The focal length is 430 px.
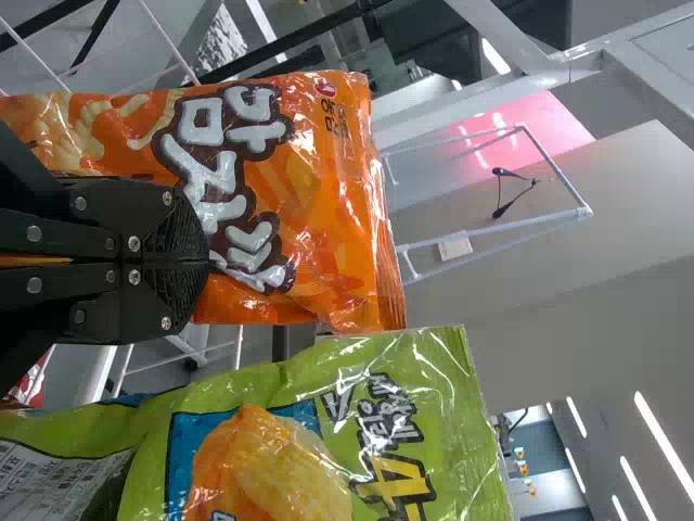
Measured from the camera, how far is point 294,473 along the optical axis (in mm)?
119

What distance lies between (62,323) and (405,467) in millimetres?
103

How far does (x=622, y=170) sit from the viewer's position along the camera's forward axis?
155.8 cm

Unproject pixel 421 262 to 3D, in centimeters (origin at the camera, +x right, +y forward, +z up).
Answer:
(25.3, 156.2, -1.5)

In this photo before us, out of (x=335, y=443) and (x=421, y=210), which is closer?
(x=335, y=443)

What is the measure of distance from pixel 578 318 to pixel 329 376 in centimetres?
148.6

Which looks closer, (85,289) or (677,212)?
(85,289)

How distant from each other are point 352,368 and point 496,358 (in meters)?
1.52

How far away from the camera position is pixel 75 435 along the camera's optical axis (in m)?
0.14

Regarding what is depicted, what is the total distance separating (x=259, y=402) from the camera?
0.14 metres

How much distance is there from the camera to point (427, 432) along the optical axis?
13.6 centimetres

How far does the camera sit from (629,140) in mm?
1641

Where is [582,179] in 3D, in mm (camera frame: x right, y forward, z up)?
(872, 1602, 296)

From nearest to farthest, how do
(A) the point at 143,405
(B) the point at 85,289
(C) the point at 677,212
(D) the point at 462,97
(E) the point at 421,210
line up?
(B) the point at 85,289 < (A) the point at 143,405 < (D) the point at 462,97 < (C) the point at 677,212 < (E) the point at 421,210

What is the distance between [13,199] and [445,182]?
1.81 meters

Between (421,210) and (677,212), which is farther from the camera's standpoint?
(421,210)

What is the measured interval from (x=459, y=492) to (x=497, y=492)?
0.01 m

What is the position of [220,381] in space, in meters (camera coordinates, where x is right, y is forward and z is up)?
(-0.044, 0.144, -0.042)

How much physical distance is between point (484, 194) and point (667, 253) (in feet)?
2.14

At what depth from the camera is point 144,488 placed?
112 millimetres

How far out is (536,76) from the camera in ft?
0.88

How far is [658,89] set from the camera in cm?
22.2

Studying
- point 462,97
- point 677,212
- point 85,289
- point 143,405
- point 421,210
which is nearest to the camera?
point 85,289
